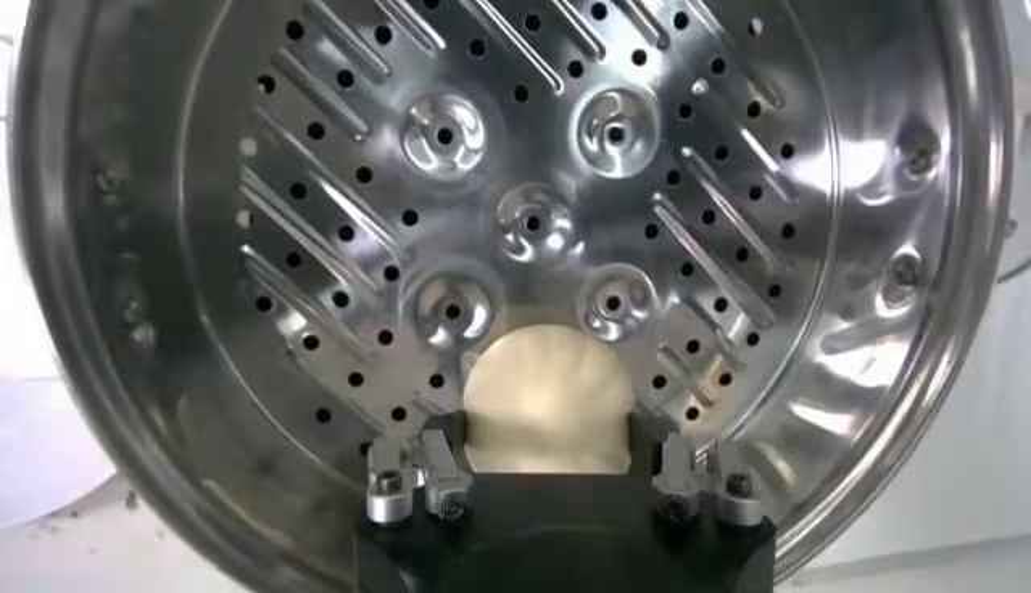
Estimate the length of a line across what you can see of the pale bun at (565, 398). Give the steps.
Physical size ~ 7.5 cm
Endpoints: (464, 398), (633, 398)
Apparent size = 633 - 464 = 169 px
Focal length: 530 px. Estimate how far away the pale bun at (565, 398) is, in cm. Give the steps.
Depth = focal length * physical size / apparent size = 530 * 7.5 / 169 = 23.5 cm
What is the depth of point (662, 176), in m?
0.230
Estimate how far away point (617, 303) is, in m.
0.239
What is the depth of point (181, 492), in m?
0.161
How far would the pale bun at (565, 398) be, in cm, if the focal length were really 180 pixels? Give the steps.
Depth = focal length * physical size / apparent size = 180 * 7.5 / 169 = 8.0 cm
